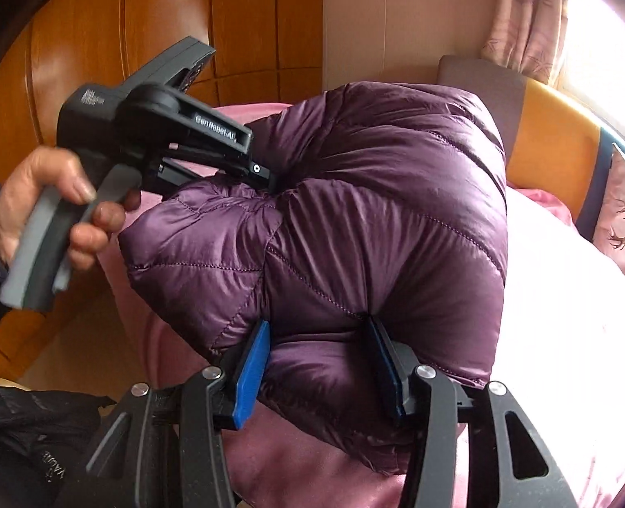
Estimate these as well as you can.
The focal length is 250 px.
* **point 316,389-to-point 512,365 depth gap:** 6.6 centimetres.
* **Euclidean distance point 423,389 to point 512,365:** 18.2 centimetres.
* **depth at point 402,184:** 10.3 centimetres.
